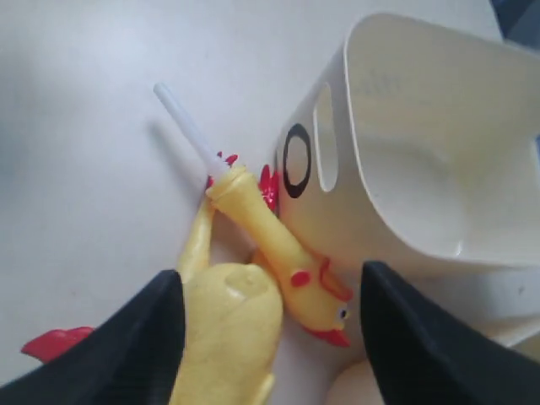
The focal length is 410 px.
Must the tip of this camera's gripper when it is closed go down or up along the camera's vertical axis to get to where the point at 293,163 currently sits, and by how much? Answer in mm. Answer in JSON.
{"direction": "up", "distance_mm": 52}

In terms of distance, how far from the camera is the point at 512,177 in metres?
0.42

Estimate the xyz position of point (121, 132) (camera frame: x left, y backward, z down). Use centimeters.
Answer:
(12.4, -35.1, -4.4)

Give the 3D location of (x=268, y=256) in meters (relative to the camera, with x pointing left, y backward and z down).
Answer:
(0.000, -0.333, 0.058)

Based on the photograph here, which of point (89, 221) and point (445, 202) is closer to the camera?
point (89, 221)

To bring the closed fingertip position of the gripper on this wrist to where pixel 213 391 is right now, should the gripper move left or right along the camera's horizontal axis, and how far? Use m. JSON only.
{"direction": "left", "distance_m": 0.035}

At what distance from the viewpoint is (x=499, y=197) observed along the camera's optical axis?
0.43m

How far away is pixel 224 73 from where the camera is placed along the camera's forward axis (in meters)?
0.41

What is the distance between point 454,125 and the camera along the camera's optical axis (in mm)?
442

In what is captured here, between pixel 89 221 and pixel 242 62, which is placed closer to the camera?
pixel 89 221

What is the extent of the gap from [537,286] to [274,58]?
38.9cm

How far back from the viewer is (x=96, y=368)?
0.07m

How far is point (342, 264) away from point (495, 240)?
0.19 m

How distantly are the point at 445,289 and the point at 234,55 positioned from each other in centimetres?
32.0

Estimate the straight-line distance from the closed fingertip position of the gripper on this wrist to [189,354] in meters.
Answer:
0.16

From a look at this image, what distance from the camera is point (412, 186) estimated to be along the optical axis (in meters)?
0.45

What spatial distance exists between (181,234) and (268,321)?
11.0 cm

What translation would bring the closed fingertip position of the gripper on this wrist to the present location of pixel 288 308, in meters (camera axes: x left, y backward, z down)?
(-0.015, -0.217, 0.066)

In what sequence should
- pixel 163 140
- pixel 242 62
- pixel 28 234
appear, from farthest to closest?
pixel 242 62
pixel 163 140
pixel 28 234

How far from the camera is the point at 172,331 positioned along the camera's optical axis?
0.11 metres

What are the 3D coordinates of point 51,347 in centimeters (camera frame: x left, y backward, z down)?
(13.6, -26.2, 10.1)

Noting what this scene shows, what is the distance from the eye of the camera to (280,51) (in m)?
0.45

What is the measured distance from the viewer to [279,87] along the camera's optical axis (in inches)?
17.08

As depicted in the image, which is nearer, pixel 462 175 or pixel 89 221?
pixel 89 221

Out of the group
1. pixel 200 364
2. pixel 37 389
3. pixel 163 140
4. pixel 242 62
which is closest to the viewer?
pixel 37 389

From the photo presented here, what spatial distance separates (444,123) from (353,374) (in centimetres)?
26.8

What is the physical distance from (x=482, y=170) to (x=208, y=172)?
0.30 meters
